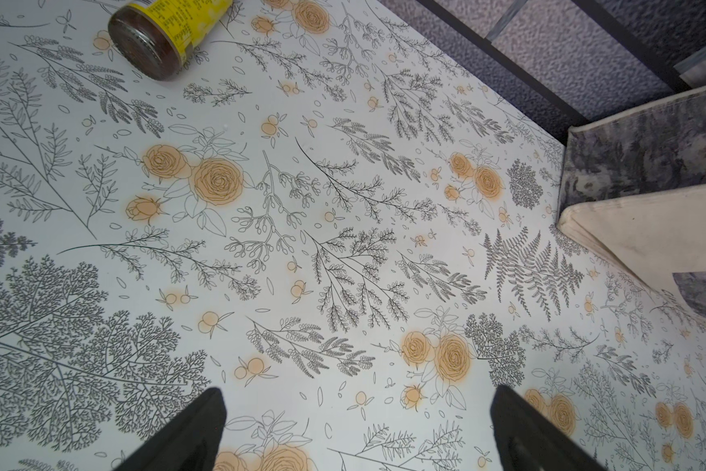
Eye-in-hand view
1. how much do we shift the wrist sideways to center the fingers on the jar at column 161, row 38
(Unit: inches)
left: 5.5 in
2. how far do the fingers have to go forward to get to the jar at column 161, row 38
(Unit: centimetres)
17.7 cm
